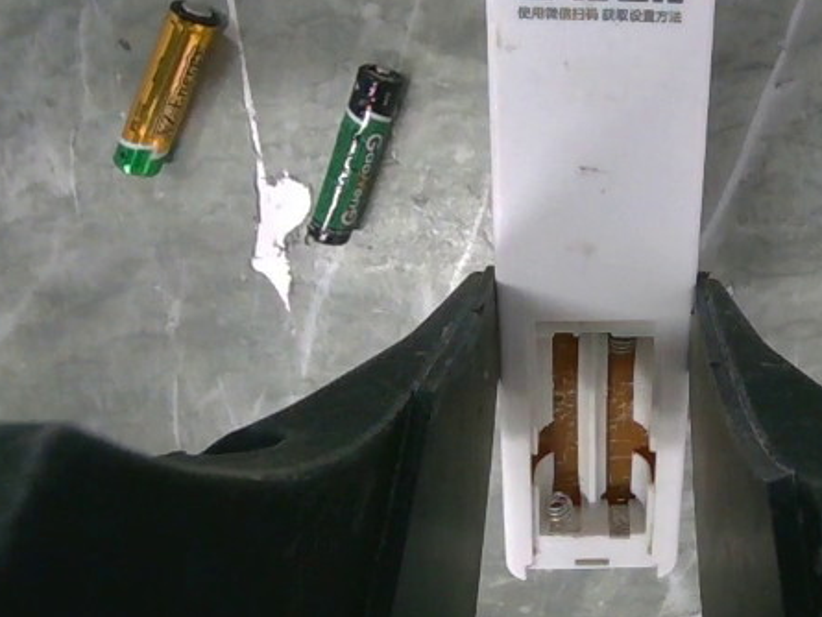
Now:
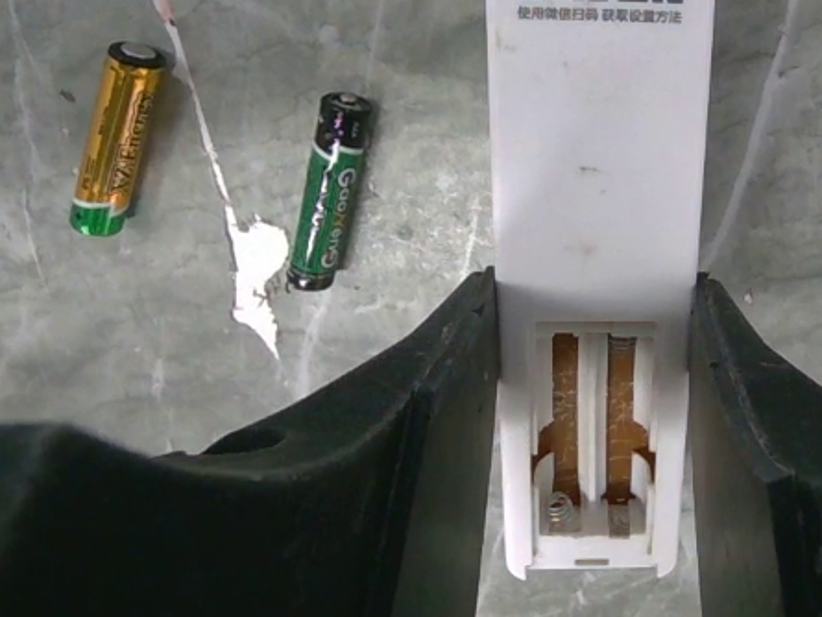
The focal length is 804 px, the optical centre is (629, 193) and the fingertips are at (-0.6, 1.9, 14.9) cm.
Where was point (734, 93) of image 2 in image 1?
[734, 98]
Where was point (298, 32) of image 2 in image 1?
[344, 6]
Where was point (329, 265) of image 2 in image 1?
[348, 222]
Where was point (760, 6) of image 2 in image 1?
[764, 21]
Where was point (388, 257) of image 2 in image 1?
[402, 222]
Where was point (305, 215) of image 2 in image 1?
[331, 174]
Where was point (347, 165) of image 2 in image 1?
[376, 131]
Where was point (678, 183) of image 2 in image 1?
[678, 187]
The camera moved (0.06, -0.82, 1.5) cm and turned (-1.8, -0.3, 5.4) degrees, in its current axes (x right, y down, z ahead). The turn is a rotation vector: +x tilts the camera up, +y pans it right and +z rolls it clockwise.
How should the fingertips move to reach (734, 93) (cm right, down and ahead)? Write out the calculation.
Match in image 1: (734, 98)
Lens distortion: small
Without the rotation = (734, 98) rotated by (1.8, 0.3, -5.4) degrees = (728, 63)
Disparity in y = 63 - 93 = -30 px
Pixels from centre = 63 - 193 = -130 px
Depth = (focal length * move down - pixels from centre * move ahead) / disparity = (804 * (-0.82) - (-130) * 1.5) / (-30) = (-659.28 - (-195)) / (-30) = -464.28 / (-30) = 15.5 cm
Right of the camera = (x - centre x) * depth / focal length = (734 - 629) * 15.5 / 804 = 2.0 cm
Down from the camera = (y - centre y) * depth / focal length = (93 - 193) * 15.5 / 804 = -1.9 cm
Offset = (right, down, depth) - fingertips = (2.0, -1.9, 15.5) - (-0.6, 1.9, 14.9) = (2.6, -3.8, 0.6) cm
Between the fingers? no
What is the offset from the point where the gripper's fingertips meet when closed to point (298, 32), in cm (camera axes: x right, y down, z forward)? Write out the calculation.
Match in image 1: (344, 6)
Lens distortion: small
Without the rotation = (344, 6) rotated by (1.8, 0.3, -5.4) degrees = (329, 7)
Disparity in x = 329 - 298 = 31 px
Pixels from centre = 329 - 629 = -300 px
Depth = (focal length * move right - pixels from centre * move ahead) / disparity = (804 * 0.06 - (-300) * 1.5) / 31 = (48.24 - (-450)) / 31 = 498.24 / 31 = 16.1 cm
Right of the camera = (x - centre x) * depth / focal length = (298 - 629) * 16.1 / 804 = -6.6 cm
Down from the camera = (y - centre y) * depth / focal length = (32 - 193) * 16.1 / 804 = -3.2 cm
Offset = (right, down, depth) - fingertips = (-6.6, -3.2, 16.1) - (-0.6, 1.9, 14.9) = (-6.0, -5.1, 1.2) cm
Between the fingers? no
